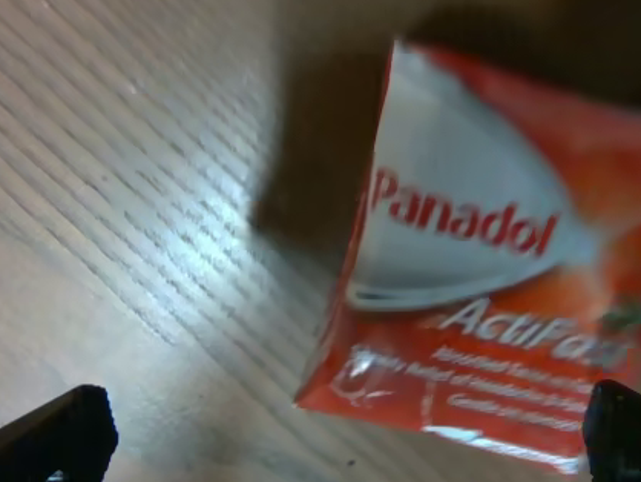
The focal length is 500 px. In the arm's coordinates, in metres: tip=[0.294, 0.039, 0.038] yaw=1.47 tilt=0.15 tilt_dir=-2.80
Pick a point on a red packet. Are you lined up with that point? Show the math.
Red packet: at (545, 198)
Where the gripper would land: (337, 370)
Error right in the picture: about 0.038 m
Error up in the picture: about 0.039 m
Picture right, in the arm's axes = (cos(yaw), sin(yaw)) = (cos(1.47), sin(1.47)) = (0.101, 0.995)
Picture up, in the arm's axes = (-sin(yaw), cos(yaw)) = (-0.995, 0.101)
Move = error right * picture right + error up * picture up = 0.038 * (0.101, 0.995) + 0.039 * (-0.995, 0.101) = (-0.035, 0.042) m
New position = tip + move = (0.294, 0.039) + (-0.035, 0.042) = (0.259, 0.081) m
Distance to move = sqrt((-0.035)^2 + 0.042^2) = 0.055 m
Lined up (within 0.02 m)? 0.055 >= 0.02, so no
